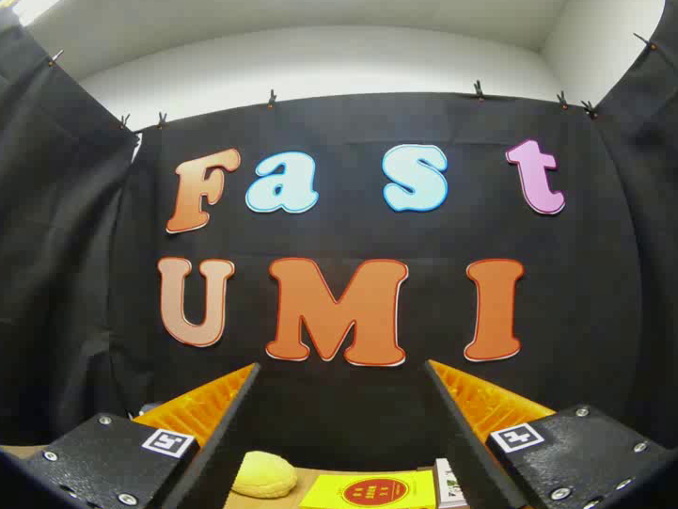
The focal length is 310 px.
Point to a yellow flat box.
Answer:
[370,493]

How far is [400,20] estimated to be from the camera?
4.895 ft

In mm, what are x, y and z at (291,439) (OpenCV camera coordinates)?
(-137, 614, 732)

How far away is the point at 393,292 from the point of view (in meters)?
0.78

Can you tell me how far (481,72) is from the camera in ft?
4.66

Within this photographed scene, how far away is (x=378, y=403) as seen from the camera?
2.376 feet

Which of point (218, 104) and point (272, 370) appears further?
point (218, 104)

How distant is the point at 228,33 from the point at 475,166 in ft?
6.90

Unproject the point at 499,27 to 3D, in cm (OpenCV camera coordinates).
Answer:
(118.4, -189.5, 141.4)

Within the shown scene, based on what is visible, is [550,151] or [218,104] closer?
[550,151]

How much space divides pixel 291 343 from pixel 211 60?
1999 millimetres

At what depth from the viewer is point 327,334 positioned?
31.14 inches

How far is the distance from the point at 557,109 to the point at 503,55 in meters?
1.21

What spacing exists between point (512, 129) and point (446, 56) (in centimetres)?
111.7

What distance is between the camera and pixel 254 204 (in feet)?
3.04

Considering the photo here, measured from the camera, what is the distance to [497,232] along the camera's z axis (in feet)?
2.54

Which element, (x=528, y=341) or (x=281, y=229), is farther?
(x=281, y=229)

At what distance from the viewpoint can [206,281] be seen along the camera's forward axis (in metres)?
0.90
